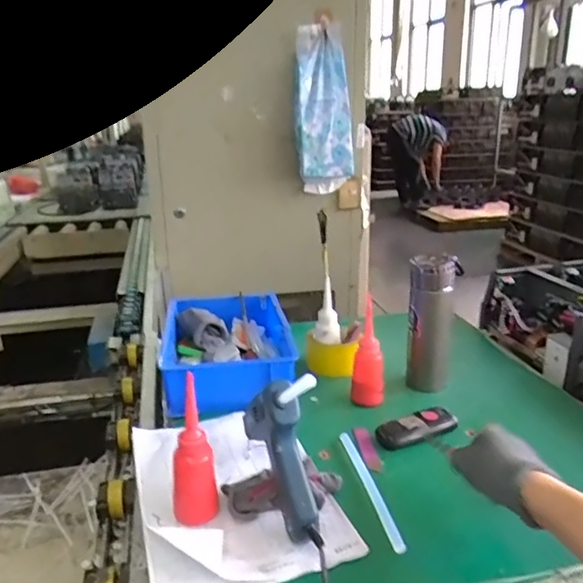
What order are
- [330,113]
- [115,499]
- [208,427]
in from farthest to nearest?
[330,113] > [208,427] > [115,499]

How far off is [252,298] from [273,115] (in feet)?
2.974

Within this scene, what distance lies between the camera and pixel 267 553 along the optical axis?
0.541 metres

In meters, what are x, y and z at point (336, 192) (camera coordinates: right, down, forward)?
(0.154, -0.344, 1.859)

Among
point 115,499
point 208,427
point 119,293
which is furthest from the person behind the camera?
point 119,293

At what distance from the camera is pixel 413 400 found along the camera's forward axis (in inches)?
33.43

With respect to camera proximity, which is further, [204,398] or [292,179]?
[292,179]

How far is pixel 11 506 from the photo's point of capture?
0.754m

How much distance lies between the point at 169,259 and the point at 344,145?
699 mm

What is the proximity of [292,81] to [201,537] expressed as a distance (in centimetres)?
149.4

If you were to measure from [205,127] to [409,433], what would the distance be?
1351 mm

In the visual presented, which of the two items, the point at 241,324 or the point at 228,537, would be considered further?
the point at 241,324

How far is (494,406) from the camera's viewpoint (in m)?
0.811

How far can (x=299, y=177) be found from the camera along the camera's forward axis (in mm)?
1830

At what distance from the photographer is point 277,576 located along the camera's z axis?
516 millimetres

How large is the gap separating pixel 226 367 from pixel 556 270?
2.535ft

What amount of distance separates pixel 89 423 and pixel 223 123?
1.055m

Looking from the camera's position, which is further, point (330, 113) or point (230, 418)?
point (330, 113)

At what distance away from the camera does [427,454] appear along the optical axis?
0.687 meters

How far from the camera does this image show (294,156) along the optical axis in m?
1.815

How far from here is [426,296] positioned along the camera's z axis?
2.665 feet

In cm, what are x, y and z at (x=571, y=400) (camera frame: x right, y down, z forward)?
(41.3, 16.1, 79.2)

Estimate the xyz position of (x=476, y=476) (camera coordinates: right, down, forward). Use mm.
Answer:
(183, 184, 532)
